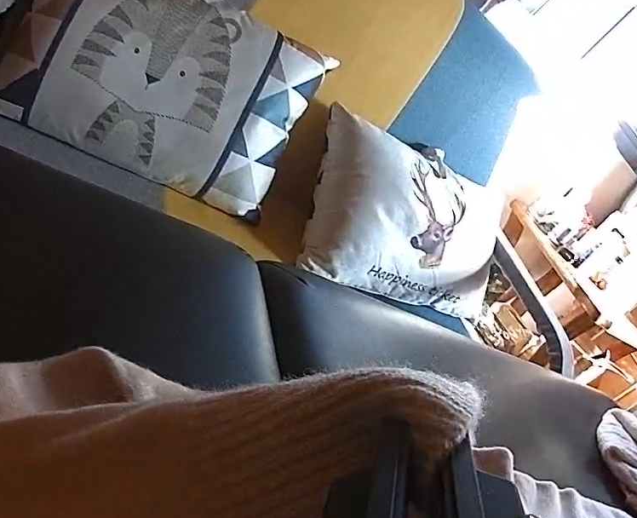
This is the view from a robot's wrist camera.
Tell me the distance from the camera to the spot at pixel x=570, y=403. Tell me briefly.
Its depth is about 750 millimeters.
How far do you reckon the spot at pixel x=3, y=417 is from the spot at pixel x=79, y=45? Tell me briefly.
Somewhere around 604 millimeters.
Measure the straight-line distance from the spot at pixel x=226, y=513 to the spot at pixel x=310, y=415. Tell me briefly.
Roughly 39 millimeters in a straight line.
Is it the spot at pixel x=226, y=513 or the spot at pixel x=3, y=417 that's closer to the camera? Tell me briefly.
It's the spot at pixel x=226, y=513.
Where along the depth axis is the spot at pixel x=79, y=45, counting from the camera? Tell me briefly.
Maybe 658 millimeters.
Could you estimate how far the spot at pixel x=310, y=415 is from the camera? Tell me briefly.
That's 124 millimeters.
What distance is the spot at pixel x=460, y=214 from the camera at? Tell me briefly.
Depth: 1074 millimeters.
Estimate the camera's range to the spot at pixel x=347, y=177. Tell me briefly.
Depth: 933 millimeters.
